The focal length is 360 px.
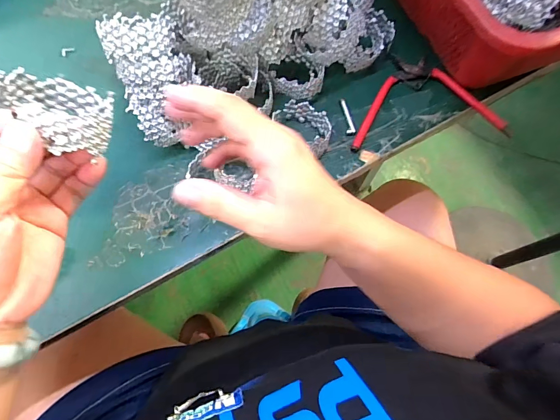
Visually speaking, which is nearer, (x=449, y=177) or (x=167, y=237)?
(x=167, y=237)

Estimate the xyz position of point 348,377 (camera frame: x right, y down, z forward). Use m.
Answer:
(0.039, 0.097, 0.207)

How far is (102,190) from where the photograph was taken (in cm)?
33.9

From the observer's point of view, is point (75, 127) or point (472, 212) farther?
point (472, 212)

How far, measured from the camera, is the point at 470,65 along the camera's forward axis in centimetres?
36.2

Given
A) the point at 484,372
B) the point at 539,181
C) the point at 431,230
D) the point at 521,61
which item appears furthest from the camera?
the point at 539,181

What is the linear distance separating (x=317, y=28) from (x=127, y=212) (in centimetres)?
25.0

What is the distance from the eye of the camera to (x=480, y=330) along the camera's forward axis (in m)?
0.264

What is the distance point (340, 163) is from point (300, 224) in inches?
6.74

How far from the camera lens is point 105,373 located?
0.410 metres

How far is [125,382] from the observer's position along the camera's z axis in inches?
15.89

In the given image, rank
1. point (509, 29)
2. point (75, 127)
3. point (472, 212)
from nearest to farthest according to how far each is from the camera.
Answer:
point (75, 127) < point (509, 29) < point (472, 212)

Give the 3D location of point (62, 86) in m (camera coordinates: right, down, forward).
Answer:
(-0.140, -0.080, 0.229)

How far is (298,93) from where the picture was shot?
0.360 meters

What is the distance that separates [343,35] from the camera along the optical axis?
1.081ft

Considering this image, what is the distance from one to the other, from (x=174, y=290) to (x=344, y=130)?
2.546ft

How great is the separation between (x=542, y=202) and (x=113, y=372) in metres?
1.282

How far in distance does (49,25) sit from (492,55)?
0.478m

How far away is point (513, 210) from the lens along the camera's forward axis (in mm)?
1116

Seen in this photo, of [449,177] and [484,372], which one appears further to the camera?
[449,177]

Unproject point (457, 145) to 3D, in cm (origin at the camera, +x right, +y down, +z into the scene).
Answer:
(55.8, -20.4, 112.0)

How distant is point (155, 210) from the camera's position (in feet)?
1.093

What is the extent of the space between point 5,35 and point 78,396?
411mm
